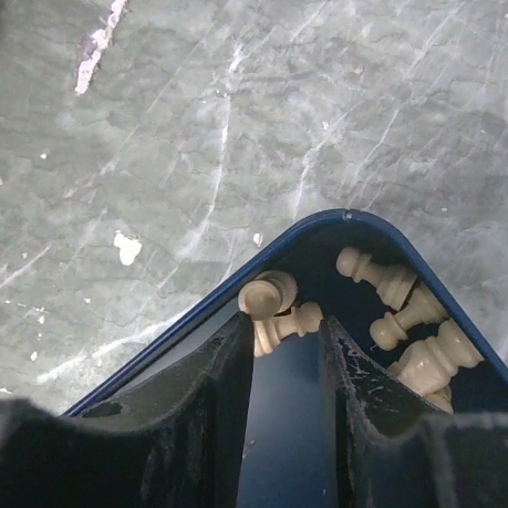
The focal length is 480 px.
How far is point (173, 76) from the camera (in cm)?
18.6
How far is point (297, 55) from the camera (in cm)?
18.0
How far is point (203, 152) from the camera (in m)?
0.186
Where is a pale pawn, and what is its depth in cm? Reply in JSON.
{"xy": [392, 279], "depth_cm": 15.9}
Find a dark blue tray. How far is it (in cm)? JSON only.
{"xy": [283, 480], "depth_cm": 18.7}
